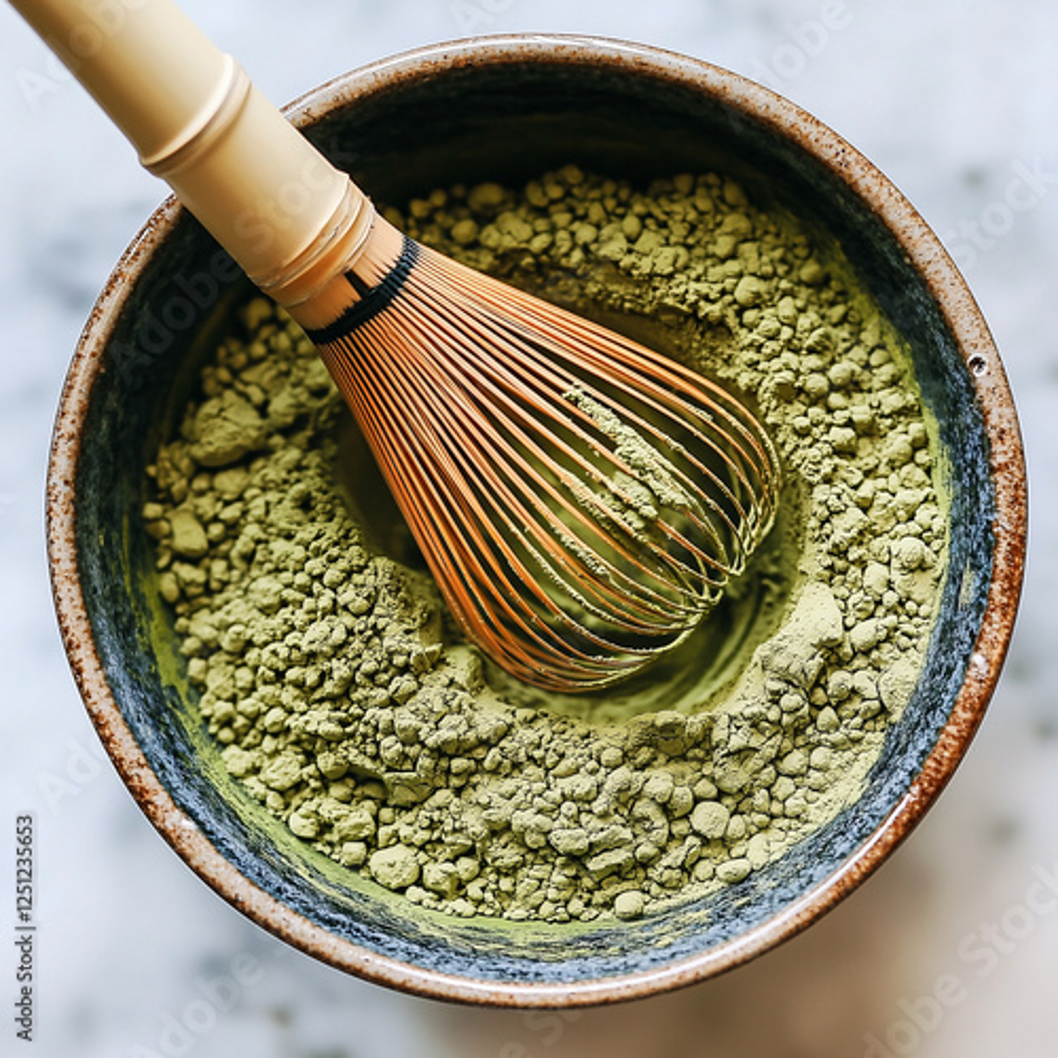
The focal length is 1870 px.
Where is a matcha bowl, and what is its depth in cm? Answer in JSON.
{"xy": [515, 147], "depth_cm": 27.0}
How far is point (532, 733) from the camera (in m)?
0.258
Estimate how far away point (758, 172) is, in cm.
26.1
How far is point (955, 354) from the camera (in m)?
0.244
